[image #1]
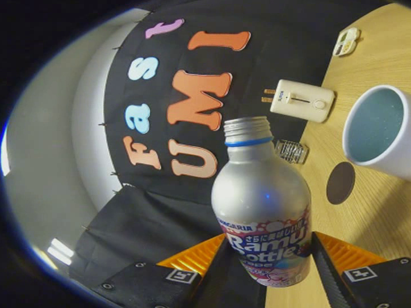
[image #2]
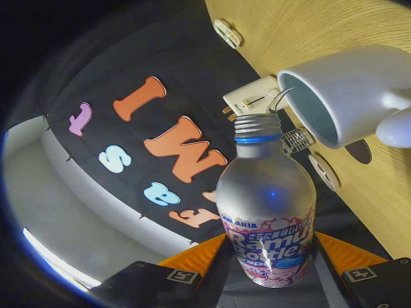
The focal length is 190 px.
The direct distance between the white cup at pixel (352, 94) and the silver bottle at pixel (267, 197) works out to 83 millimetres.
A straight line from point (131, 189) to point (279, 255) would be 1226 millimetres long.
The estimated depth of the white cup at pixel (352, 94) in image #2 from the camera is 74 millimetres.
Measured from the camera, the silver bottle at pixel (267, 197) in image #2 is 91 millimetres away.
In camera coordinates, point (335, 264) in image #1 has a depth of 66 millimetres.
